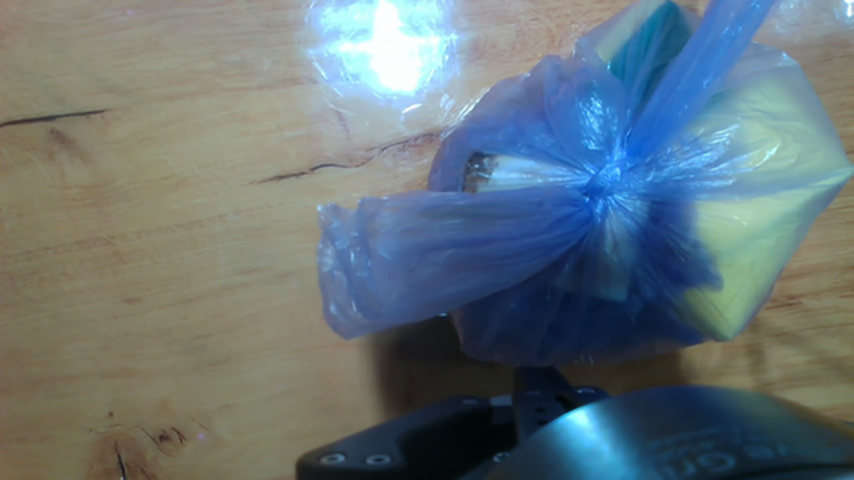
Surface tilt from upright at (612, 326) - 62°
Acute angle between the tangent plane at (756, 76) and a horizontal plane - 37°
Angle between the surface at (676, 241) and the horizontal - 8°
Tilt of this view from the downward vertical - 11°
